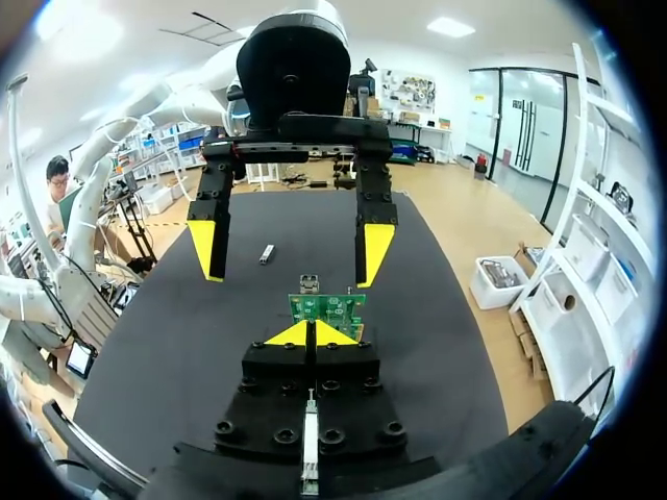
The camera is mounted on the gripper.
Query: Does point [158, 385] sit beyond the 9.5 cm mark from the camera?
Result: yes
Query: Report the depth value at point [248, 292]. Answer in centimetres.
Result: Roughly 37.6 cm.
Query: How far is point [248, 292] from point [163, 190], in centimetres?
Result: Straight line: 332.3 cm.
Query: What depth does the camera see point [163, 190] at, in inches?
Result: Point [163, 190] sits about 104.0 in away.
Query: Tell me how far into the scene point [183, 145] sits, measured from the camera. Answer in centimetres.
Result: Around 377.1 cm.
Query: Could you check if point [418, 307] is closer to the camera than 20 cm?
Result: no
